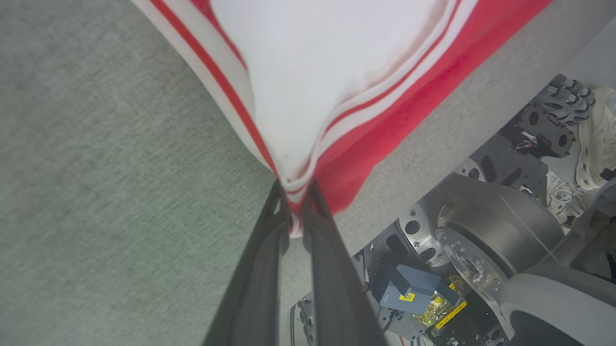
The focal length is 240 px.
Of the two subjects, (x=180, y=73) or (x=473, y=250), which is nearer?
(x=180, y=73)

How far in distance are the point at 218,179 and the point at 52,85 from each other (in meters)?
0.07

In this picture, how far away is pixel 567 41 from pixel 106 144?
0.27 metres

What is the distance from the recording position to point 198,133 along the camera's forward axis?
0.10 meters

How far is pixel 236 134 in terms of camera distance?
0.346 ft

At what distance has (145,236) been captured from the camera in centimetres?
10.8

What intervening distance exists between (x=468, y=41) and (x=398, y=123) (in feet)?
0.17

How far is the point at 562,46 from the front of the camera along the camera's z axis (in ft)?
0.49

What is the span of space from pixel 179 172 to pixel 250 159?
31 millimetres

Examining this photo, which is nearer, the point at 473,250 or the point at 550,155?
the point at 473,250

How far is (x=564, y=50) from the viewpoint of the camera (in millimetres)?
152

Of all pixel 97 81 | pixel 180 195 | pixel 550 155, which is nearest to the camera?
pixel 97 81

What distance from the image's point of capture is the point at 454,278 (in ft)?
1.62

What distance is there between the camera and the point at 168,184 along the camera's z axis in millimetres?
104

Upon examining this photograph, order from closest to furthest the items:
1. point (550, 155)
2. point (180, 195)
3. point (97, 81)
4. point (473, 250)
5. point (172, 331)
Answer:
point (97, 81), point (180, 195), point (172, 331), point (473, 250), point (550, 155)

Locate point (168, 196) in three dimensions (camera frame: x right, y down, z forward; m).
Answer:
(-0.063, 0.015, 0.105)

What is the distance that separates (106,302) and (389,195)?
0.17 metres

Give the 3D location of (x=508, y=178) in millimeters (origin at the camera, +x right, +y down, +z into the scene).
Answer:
(410, 29, 471)

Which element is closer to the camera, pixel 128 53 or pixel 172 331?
pixel 128 53

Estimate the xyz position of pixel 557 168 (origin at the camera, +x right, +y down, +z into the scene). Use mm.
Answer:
(505, 9, 457)

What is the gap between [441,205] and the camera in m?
0.43

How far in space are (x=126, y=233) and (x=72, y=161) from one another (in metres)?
0.04

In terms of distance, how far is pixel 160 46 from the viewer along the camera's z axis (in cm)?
8.8
